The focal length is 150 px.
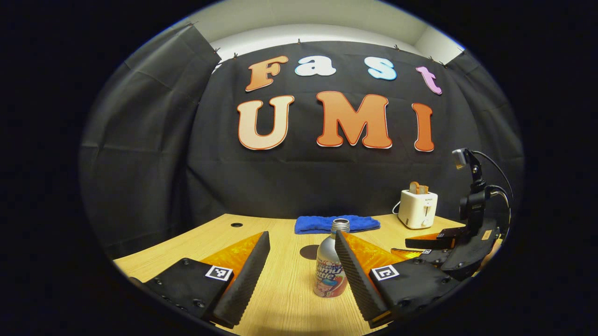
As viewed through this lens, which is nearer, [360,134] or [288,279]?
[288,279]

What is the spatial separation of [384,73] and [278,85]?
0.611 m

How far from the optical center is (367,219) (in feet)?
1.758

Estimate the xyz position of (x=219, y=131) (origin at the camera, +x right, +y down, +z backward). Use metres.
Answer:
(-0.403, -0.224, -0.658)

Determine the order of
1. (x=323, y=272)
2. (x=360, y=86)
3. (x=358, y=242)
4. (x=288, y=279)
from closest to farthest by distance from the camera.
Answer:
(x=358, y=242) → (x=323, y=272) → (x=288, y=279) → (x=360, y=86)

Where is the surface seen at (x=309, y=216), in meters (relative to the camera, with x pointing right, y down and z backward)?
(0.041, 0.220, -0.593)

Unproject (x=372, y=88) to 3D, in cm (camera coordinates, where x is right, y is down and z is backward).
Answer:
(36.7, -46.7, -57.6)

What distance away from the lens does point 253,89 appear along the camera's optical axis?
2.211ft

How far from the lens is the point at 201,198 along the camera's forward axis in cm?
62.4

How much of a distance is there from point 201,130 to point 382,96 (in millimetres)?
964

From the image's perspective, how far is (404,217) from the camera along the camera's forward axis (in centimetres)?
49.1

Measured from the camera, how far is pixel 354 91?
58.6cm

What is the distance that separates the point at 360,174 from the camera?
610mm

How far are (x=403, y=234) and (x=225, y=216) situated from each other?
748 millimetres

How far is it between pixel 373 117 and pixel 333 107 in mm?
195

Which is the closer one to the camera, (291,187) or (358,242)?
(358,242)

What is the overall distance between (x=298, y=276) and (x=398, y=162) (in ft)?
2.196

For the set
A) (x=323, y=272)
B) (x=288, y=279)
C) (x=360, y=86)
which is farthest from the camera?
(x=360, y=86)

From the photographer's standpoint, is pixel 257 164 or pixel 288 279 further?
pixel 257 164

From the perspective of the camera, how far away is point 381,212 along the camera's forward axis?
634 mm

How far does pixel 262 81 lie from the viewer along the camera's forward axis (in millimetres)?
672

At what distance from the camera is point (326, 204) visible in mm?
628

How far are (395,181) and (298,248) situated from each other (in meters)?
0.563
